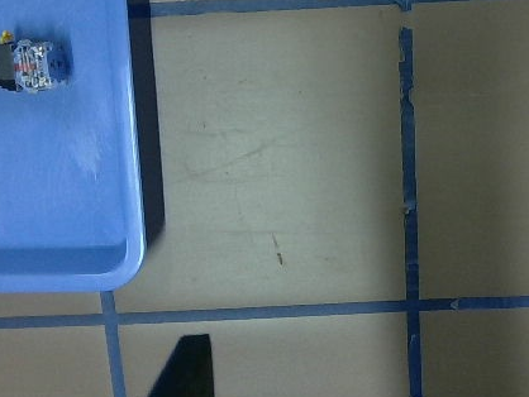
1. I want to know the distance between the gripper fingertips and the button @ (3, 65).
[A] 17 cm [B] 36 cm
B
